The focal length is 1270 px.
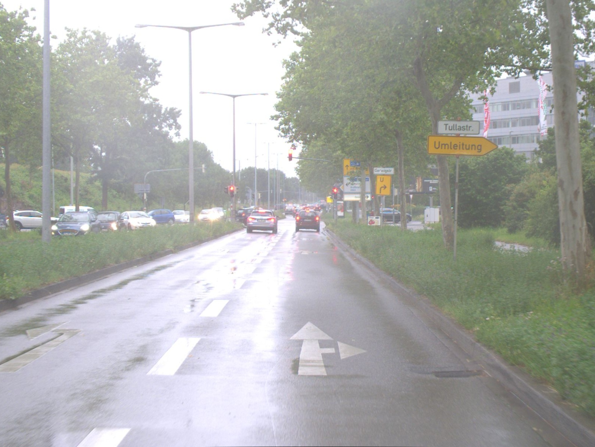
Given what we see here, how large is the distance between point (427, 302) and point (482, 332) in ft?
16.6

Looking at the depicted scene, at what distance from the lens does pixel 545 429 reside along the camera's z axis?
9.72 m

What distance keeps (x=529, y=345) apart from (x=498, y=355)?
4.09ft

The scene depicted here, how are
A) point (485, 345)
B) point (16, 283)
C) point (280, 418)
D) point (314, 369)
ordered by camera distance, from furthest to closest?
1. point (16, 283)
2. point (485, 345)
3. point (314, 369)
4. point (280, 418)

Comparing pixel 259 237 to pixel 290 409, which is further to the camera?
pixel 259 237

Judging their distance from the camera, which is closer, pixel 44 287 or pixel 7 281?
pixel 7 281

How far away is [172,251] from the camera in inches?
1544

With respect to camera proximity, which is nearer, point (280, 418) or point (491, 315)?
point (280, 418)

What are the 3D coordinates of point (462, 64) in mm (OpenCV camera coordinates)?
(4007, -3844, 30943)

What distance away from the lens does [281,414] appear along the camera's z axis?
9.28 meters

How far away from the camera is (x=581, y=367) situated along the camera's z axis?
897 centimetres

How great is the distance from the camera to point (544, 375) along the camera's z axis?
394 inches

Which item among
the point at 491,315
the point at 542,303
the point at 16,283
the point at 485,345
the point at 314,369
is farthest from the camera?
the point at 16,283

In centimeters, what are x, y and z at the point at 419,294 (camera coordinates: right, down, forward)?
(200, 115, 2093)

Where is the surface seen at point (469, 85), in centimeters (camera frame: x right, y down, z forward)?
(455, -362, 3365)

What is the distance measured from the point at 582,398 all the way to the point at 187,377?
400 centimetres

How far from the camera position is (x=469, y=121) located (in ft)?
73.5

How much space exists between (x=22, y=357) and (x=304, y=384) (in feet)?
11.0

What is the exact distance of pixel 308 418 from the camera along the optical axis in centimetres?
917

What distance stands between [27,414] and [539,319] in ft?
19.2

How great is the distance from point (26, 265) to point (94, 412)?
36.8ft

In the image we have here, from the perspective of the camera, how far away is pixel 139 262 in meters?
31.8

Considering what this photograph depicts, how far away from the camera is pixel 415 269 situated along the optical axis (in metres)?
23.2
